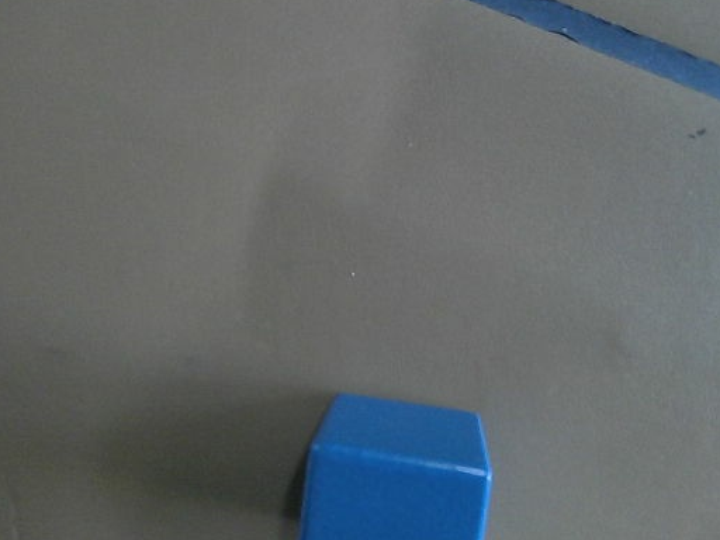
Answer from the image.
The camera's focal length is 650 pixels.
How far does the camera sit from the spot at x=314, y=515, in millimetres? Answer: 186 millimetres.
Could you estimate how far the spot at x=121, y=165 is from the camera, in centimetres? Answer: 22.9 centimetres.
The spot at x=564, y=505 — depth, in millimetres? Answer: 225 millimetres.
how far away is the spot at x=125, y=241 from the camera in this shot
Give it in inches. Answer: 9.1 inches.
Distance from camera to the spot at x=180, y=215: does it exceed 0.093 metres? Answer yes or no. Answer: Yes.
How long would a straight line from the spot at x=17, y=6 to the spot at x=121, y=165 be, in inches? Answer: 2.6 inches.
